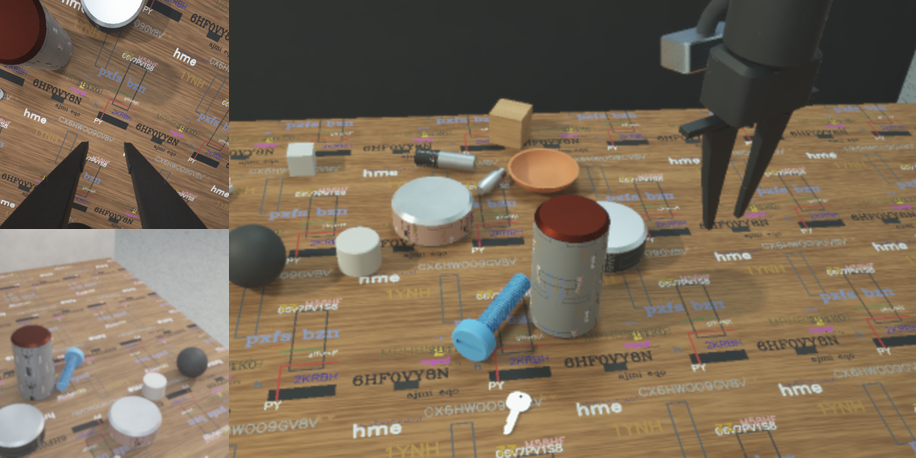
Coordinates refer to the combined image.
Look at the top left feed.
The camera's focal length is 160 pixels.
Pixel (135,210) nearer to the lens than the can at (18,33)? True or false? False.
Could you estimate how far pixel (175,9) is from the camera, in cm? Roughly 24.3 centimetres.
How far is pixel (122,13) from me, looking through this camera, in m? Roughly 0.207 metres.
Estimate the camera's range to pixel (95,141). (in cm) Roughly 28.1 centimetres.
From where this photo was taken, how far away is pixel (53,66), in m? Roughly 0.208 metres.
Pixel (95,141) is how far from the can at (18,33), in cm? Roughly 19.6 centimetres.
